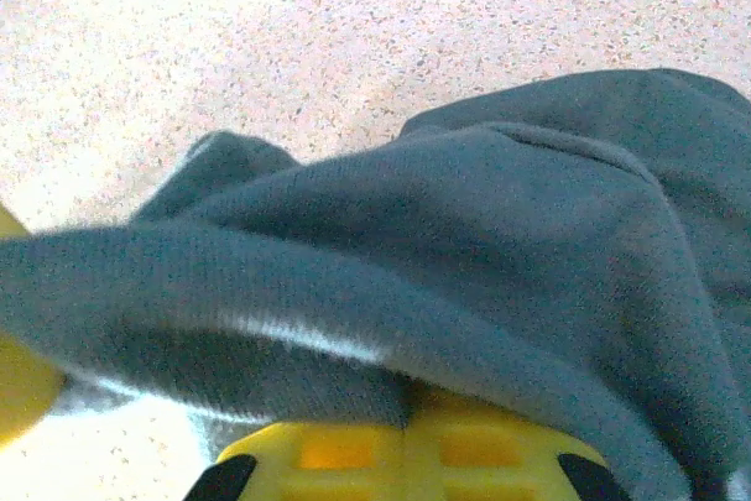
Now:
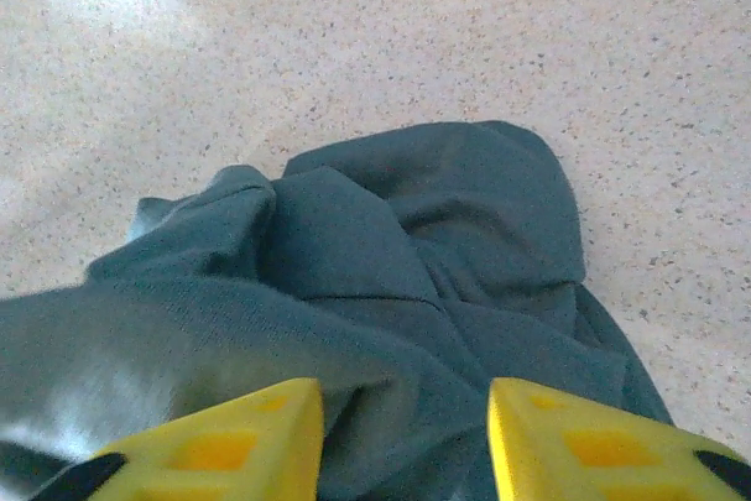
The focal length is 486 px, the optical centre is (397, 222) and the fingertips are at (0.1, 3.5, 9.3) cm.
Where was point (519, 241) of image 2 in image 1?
[750, 226]
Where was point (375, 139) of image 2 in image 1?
[511, 95]
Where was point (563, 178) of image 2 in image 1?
out of view
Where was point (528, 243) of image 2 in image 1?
out of view
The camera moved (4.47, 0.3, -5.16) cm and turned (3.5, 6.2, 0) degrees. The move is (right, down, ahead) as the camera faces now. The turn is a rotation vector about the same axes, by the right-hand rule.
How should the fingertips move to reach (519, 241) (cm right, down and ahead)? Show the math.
Match in image 1: (750, 226)
Lens distortion: small
Without the rotation = (750, 226) rotated by (-3.5, -6.2, 0) degrees = (676, 254)
Parallax in x = 676 - 519 = 157 px
Pixels from centre = 676 - 397 = 279 px
Depth = (focal length * move right - pixels from centre * move ahead) / parallax = (486 * 4.47 - 279 * (-5.16)) / 157 = (2172.42 - (-1439.64)) / 157 = 3612.06 / 157 = 23.0 cm
Right of the camera = (x - centre x) * depth / focal length = (519 - 397) * 23.0 / 486 = 5.8 cm
Down from the camera = (y - centre y) * depth / focal length = (241 - 222) * 23.0 / 486 = 0.9 cm
From the fingertips = (right, down, depth) - fingertips = (5.8, 0.9, 23.0) - (0.1, 3.5, 9.3) = (5.7, -2.6, 13.7) cm
If I closed now, would that point be between the fingertips? no
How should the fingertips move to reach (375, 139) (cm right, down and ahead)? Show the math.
Match in image 1: (511, 95)
Lens distortion: small
Without the rotation = (511, 95) rotated by (-3.5, -6.2, 0) degrees = (455, 128)
Parallax in x = 455 - 375 = 80 px
Pixels from centre = 455 - 397 = 58 px
Depth = (focal length * move right - pixels from centre * move ahead) / parallax = (486 * 4.47 - 58 * (-5.16)) / 80 = (2172.42 - (-299.28)) / 80 = 2471.7 / 80 = 30.9 cm
Right of the camera = (x - centre x) * depth / focal length = (375 - 397) * 30.9 / 486 = -1.4 cm
Down from the camera = (y - centre y) * depth / focal length = (139 - 222) * 30.9 / 486 = -5.3 cm
From the fingertips = (right, down, depth) - fingertips = (-1.4, -5.3, 30.9) - (0.1, 3.5, 9.3) = (-1.5, -8.8, 21.6) cm
If I closed now, would that point be between the fingertips? no
